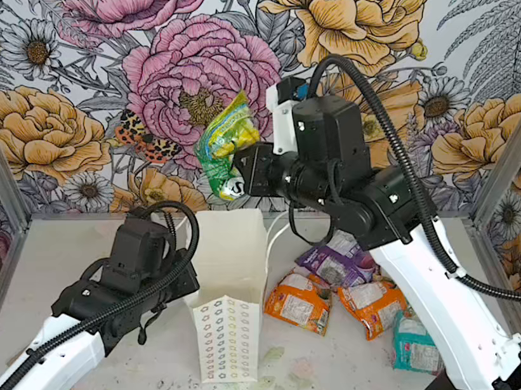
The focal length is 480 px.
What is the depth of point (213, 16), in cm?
90.4
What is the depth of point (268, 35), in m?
0.93
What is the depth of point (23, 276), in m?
1.14
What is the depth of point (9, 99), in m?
1.02
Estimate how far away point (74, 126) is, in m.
1.08
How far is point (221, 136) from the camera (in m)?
0.64
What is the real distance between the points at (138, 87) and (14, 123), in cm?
29.8
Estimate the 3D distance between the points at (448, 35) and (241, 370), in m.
0.76
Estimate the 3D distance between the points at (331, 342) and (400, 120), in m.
0.51
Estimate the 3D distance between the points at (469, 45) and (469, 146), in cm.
25.7
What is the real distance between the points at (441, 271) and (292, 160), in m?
0.21
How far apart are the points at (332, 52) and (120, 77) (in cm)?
42.7
